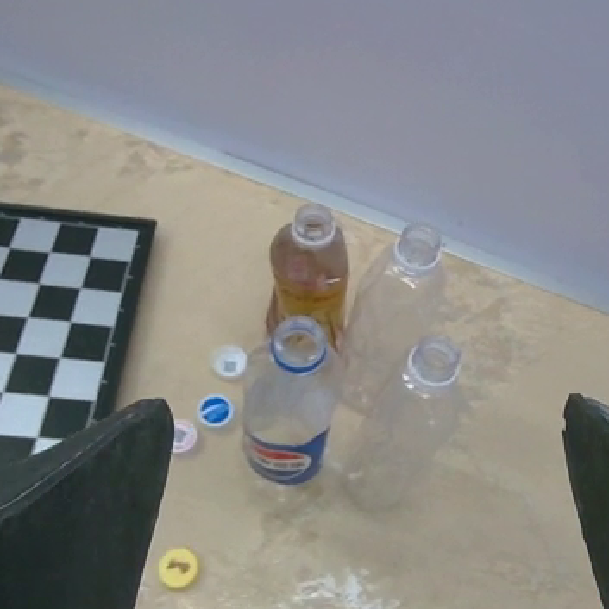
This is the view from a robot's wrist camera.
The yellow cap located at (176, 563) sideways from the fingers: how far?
14.5 cm left.

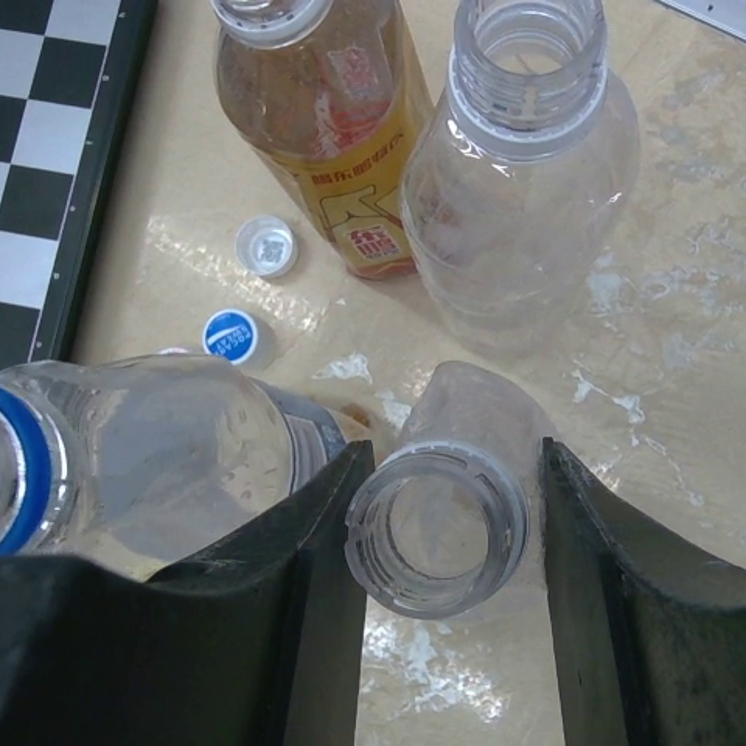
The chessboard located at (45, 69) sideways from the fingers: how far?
21.8 cm left.

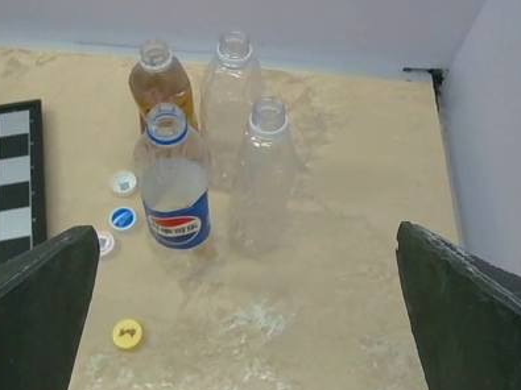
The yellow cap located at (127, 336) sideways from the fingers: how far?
11.9 cm left.

